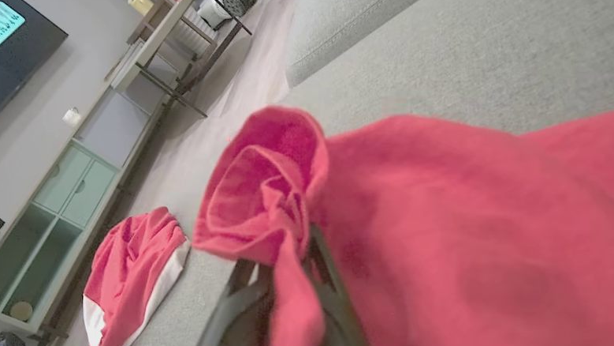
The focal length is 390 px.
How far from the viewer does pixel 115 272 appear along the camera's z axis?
417mm

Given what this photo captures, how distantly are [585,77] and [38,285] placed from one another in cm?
224.1

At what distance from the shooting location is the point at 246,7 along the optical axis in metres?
3.187

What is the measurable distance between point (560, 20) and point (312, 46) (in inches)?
17.05

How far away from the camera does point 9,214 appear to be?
2.036m

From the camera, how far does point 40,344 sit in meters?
1.753

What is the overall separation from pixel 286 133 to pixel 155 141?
295.7 cm

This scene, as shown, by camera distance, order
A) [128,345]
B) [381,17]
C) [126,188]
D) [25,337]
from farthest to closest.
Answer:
[126,188]
[25,337]
[381,17]
[128,345]

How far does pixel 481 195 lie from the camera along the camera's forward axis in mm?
128

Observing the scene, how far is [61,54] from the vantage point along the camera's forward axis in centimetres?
264.8

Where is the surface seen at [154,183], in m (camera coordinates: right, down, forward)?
(-0.894, 0.062, 2.222)

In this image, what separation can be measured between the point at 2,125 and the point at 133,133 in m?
0.737

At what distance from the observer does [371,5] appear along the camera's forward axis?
0.542 metres

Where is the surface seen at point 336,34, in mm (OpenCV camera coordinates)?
(41, -196, 576)

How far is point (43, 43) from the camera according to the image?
2509 mm

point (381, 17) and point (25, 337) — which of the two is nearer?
point (381, 17)

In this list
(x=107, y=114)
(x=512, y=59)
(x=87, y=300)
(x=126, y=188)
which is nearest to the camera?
(x=512, y=59)

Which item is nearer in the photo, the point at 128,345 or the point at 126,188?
the point at 128,345

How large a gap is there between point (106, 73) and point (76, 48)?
0.249 meters

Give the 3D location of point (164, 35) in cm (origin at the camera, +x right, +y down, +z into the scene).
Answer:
(-72.3, -69.5, 198.1)

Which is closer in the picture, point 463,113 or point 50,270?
point 463,113

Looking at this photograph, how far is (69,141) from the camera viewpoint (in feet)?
6.937
